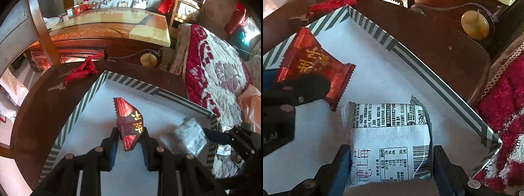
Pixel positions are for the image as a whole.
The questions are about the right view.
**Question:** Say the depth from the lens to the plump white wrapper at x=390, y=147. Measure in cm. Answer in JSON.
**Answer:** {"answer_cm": 10.9}

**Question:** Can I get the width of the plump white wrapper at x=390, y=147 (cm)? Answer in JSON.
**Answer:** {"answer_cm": 5.2}

